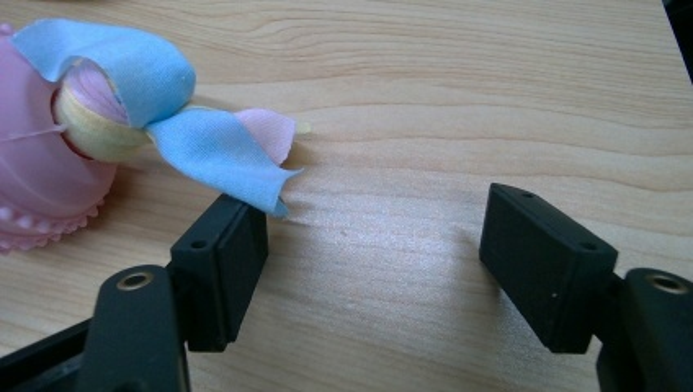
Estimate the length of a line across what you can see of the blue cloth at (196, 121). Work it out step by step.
Physical size ≈ 6.9 cm
Edge pixels: (48, 20), (283, 181)
Size in pixels = √((283 - 48)² + (181 - 20)²) = 285 px
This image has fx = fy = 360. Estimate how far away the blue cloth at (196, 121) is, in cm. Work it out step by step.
Distance from the camera = focal length · physical size / size in pixels = 360 · 6.9 / 285 = 8.7 cm
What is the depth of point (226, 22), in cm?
15.5
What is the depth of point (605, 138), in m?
0.124
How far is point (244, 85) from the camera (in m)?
0.136
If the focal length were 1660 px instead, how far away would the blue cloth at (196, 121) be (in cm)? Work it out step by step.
Distance from the camera = focal length · physical size / size in pixels = 1660 · 6.9 / 285 = 40.2 cm
